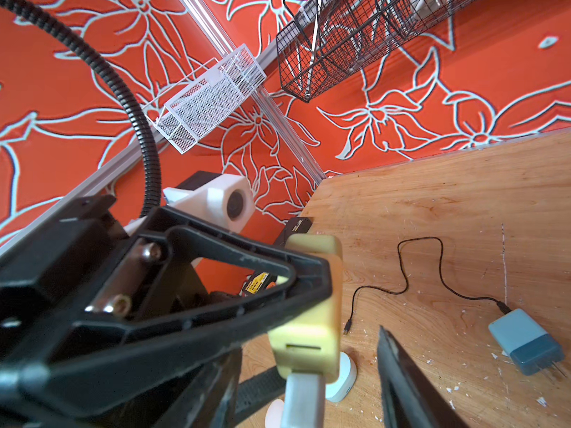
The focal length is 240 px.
offset from gripper axis to the yellow plastic plug block = 0.0 centimetres to the left; 0.5 centimetres up
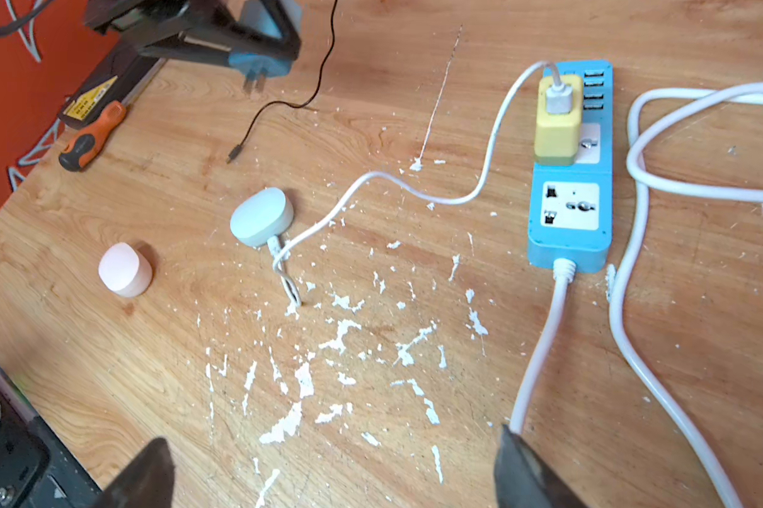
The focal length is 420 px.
offset from gripper axis to the yellow adapter = 14.0 centimetres to the right; 1.6 centimetres up
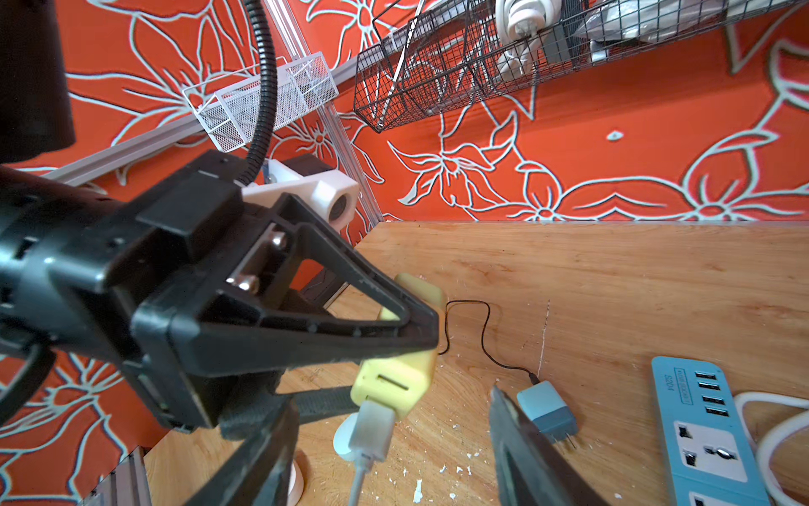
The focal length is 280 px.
offset from gripper axis to the long blue power strip = 23.5 centimetres to the right; 14.7 centimetres down
